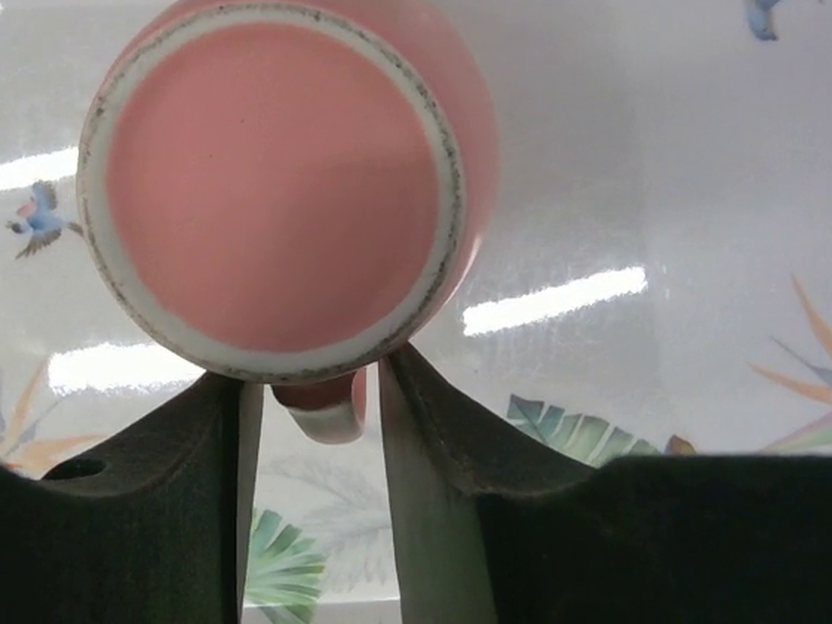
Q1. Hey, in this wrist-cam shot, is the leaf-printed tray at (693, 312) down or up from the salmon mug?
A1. Down.

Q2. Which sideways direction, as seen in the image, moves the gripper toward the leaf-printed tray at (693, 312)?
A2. Right.

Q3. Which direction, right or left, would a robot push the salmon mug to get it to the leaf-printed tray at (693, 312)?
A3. Right.

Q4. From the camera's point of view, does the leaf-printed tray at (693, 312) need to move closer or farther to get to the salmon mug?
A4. Closer.

